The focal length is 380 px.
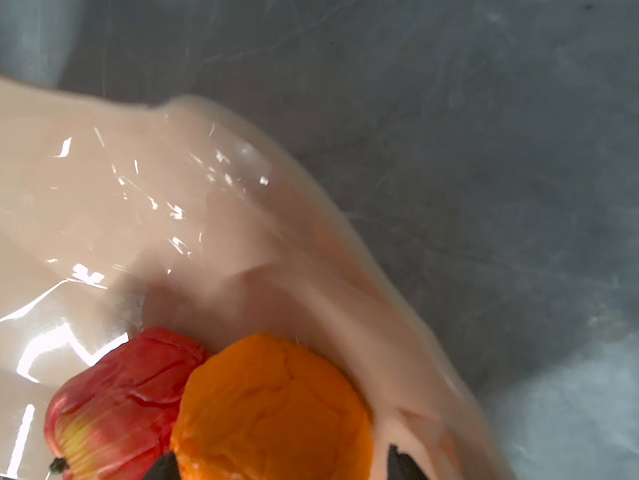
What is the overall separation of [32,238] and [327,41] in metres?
0.13

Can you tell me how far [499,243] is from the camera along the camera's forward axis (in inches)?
4.34

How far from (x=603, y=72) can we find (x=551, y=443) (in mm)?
97

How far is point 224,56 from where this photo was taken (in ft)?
0.42

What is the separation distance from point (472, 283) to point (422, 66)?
0.193 feet

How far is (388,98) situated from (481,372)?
3.29 inches

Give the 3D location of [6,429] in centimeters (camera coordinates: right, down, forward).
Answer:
(-15.1, 8.5, 16.1)

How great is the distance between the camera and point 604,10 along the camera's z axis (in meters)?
0.09

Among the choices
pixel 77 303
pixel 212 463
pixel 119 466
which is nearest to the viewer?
pixel 212 463

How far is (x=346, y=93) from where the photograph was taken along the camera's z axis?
0.12 metres

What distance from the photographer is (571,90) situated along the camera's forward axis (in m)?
0.10

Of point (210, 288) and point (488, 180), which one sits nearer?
point (488, 180)

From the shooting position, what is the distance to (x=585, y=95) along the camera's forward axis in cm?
9.5

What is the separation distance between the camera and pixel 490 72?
100 millimetres

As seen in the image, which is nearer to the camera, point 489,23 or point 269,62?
point 489,23

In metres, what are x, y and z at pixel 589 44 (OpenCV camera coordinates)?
(0.059, -0.040, 0.092)

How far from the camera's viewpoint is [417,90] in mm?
108

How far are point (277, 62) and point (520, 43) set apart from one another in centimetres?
6.6

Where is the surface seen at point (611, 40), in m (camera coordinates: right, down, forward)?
(0.062, -0.040, 0.091)

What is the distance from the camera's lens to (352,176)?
12.2cm

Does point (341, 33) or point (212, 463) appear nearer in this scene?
point (212, 463)

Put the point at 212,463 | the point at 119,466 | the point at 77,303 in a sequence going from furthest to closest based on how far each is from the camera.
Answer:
1. the point at 77,303
2. the point at 119,466
3. the point at 212,463

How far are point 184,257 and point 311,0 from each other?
0.09 metres
